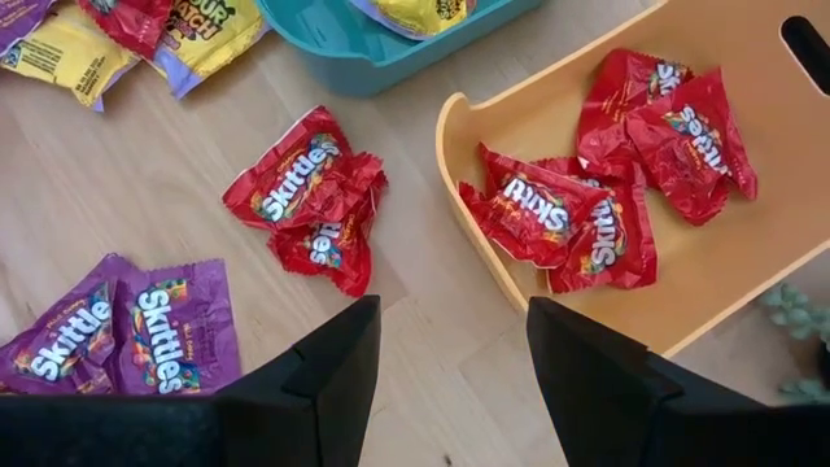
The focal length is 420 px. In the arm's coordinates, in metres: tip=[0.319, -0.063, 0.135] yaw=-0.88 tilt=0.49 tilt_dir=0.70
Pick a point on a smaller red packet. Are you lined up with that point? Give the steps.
Smaller red packet: at (320, 248)
Where the gripper would land: (432, 299)
Offset right in the image ≈ -0.064 m
Offset up in the image ≈ 0.028 m
Image right, in the arm's axes = (cos(yaw), sin(yaw)) = (cos(-0.88), sin(-0.88)) = (0.637, -0.771)
Image up, in the arm's axes = (-sin(yaw), cos(yaw)) = (0.771, 0.637)
Move = offset right × image right + offset up × image up = -0.064 × (0.637, -0.771) + 0.028 × (0.771, 0.637) = (-0.019, 0.067) m
New position = tip + move = (0.319, -0.063) + (-0.019, 0.067) = (0.300, 0.004) m
Distance to move = √((-0.019)² + 0.067²) = 0.070 m
Lined up (within 0.02 m)? 0.070 ≥ 0.02, so no
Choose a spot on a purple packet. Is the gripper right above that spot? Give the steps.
Purple packet: at (177, 350)
Where the gripper would land: (432, 299)
Offset right in the image ≈ -0.144 m
Offset up in the image ≈ -0.029 m
Image right, in the arm's axes = (cos(yaw), sin(yaw)) = (cos(-0.88), sin(-0.88)) = (0.637, -0.771)
Image up, in the arm's axes = (-sin(yaw), cos(yaw)) = (0.771, 0.637)
Move = offset right × image right + offset up × image up = -0.144 × (0.637, -0.771) + (-0.029) × (0.771, 0.637) = (-0.114, 0.093) m
New position = tip + move = (0.319, -0.063) + (-0.114, 0.093) = (0.205, 0.030) m
Distance to move = √((-0.114)² + 0.093²) = 0.147 m
Lined up (within 0.02 m)? 0.147 ≥ 0.02, so no
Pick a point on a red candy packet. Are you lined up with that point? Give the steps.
Red candy packet: at (681, 130)
Where the gripper would land: (432, 299)
Offset right in the image ≈ 0.143 m
Offset up in the image ≈ 0.098 m
Image right, in the arm's axes = (cos(yaw), sin(yaw)) = (cos(-0.88), sin(-0.88)) = (0.637, -0.771)
Image up, in the arm's axes = (-sin(yaw), cos(yaw)) = (0.771, 0.637)
Move = offset right × image right + offset up × image up = 0.143 × (0.637, -0.771) + 0.098 × (0.771, 0.637) = (0.167, -0.048) m
New position = tip + move = (0.319, -0.063) + (0.167, -0.048) = (0.486, -0.111) m
Distance to move = √(0.167² + (-0.048)²) = 0.174 m
Lined up (within 0.02 m)? 0.174 ≥ 0.02, so no
